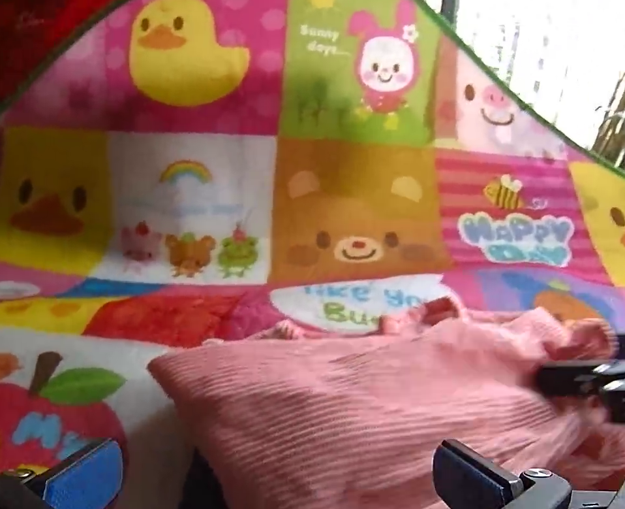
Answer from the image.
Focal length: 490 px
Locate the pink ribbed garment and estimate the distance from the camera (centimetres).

(x=340, y=417), 18.0cm

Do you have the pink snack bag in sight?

Nope.

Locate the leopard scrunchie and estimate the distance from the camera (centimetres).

Leopard scrunchie not visible.

